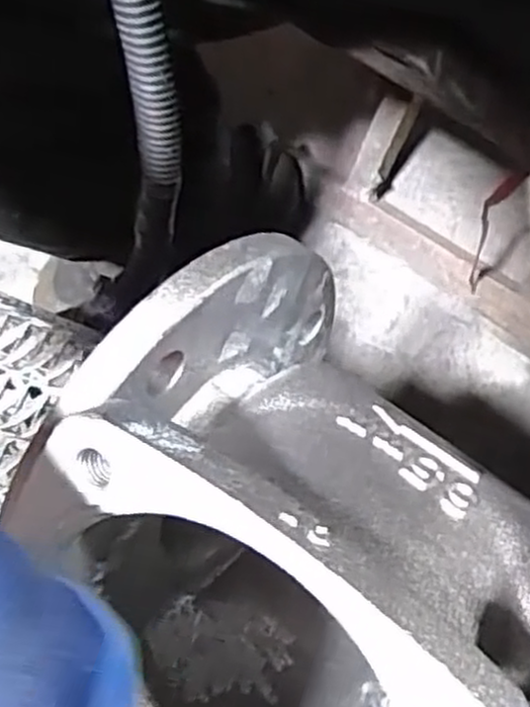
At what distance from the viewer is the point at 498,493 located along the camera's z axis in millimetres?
254

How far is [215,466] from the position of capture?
0.632ft

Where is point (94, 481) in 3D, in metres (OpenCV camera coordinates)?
(-0.045, 0.034, 0.206)

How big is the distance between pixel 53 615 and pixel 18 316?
30.4 cm

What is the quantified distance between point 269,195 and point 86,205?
7.73 inches

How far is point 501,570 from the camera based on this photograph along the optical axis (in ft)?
0.740

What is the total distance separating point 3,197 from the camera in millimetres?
434

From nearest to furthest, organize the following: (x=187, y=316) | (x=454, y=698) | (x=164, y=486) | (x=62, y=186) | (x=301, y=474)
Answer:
(x=454, y=698)
(x=164, y=486)
(x=301, y=474)
(x=187, y=316)
(x=62, y=186)

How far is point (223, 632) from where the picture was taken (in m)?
0.311

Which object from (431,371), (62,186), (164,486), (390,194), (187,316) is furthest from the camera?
(390,194)

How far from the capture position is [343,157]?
0.709 m

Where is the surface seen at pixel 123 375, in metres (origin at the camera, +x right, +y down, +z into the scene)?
(-0.041, 0.007, 0.234)

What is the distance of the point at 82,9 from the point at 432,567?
35.5 centimetres

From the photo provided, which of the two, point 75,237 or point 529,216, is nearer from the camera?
point 75,237

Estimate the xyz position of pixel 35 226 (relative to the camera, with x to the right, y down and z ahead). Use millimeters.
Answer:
(-129, -69, 467)

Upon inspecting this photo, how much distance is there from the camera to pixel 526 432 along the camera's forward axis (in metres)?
0.585

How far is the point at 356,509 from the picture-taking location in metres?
0.208

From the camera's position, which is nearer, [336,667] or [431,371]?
[336,667]

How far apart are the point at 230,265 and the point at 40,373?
21.9 centimetres

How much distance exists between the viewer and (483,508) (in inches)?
9.60

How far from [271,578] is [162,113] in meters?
0.219

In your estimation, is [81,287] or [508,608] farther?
[81,287]

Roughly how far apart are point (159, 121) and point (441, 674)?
29.4cm
